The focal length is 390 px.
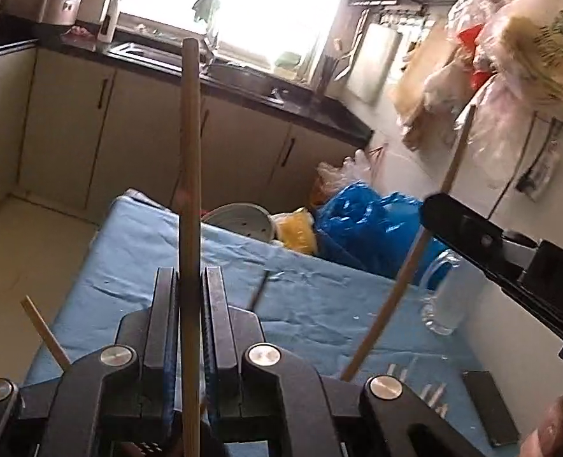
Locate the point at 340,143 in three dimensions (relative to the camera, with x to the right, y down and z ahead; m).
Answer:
(0.252, -0.343, 1.591)

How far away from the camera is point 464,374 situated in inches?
23.52

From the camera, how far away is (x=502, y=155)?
81.3 centimetres

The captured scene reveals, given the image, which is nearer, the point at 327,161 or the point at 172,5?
the point at 327,161

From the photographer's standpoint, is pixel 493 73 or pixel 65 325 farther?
pixel 493 73

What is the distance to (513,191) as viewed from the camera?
31.92 inches

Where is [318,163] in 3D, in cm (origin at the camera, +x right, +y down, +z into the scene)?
(15.6, -26.4, 162.0)

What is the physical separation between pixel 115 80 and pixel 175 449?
1.429m

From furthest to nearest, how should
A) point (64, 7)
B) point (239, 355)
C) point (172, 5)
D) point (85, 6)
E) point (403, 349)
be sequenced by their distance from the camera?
point (172, 5)
point (85, 6)
point (64, 7)
point (403, 349)
point (239, 355)

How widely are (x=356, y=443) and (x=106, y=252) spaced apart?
481 mm

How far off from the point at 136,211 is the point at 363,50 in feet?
5.031

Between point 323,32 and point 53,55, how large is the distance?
134.3 cm

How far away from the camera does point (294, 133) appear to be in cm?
154.7

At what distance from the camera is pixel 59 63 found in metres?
1.248

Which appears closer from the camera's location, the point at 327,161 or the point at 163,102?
the point at 163,102

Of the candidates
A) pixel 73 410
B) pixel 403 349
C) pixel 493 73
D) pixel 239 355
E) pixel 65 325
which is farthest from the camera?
pixel 493 73

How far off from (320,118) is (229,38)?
2.435ft

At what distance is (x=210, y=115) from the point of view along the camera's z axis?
146.2 cm

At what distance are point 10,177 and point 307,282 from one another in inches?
56.85

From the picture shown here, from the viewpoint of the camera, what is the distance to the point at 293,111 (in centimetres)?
151.4

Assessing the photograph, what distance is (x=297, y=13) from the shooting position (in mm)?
1858

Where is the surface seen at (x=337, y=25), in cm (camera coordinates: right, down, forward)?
(33.4, -101.6, 181.3)

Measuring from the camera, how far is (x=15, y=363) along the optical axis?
905 mm
